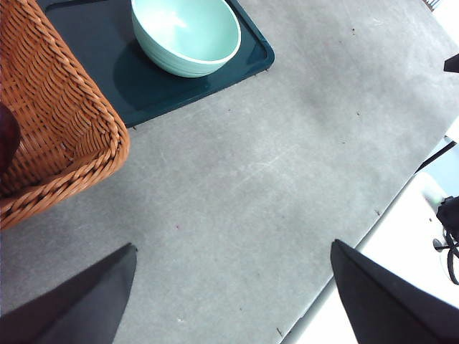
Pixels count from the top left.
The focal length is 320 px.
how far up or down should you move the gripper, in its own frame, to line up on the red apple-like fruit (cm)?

up by 1.8 centimeters

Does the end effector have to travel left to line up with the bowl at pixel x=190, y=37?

yes

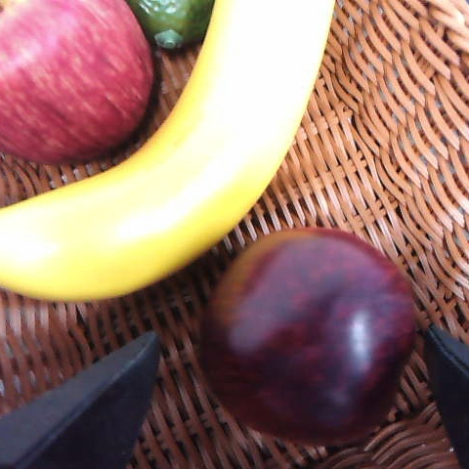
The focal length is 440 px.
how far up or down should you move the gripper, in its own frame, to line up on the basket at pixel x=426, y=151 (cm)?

up by 4.3 centimeters

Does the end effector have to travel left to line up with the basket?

no

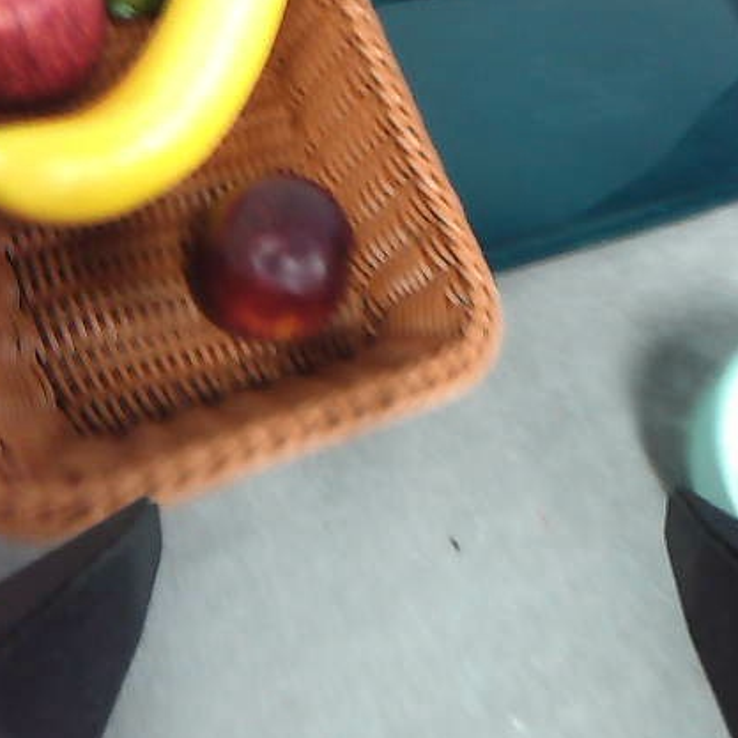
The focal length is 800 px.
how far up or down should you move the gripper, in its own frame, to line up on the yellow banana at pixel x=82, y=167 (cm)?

up by 2.2 centimeters

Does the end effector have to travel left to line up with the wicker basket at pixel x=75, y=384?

yes

